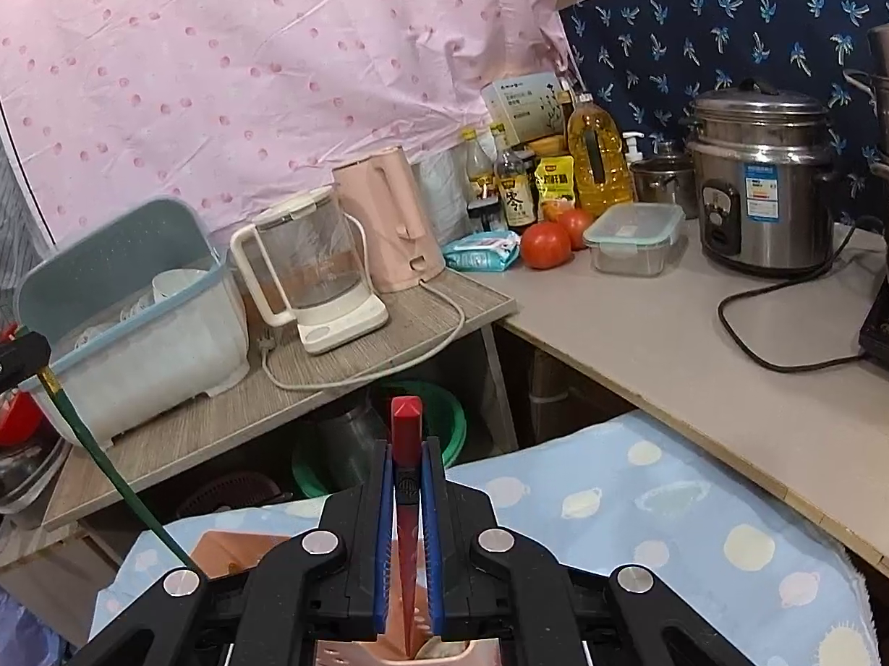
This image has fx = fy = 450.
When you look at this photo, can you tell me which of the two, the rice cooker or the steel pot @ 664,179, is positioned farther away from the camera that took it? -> steel pot
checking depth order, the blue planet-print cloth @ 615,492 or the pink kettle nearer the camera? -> blue planet-print cloth
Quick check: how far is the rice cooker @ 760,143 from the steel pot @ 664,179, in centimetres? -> 33.6
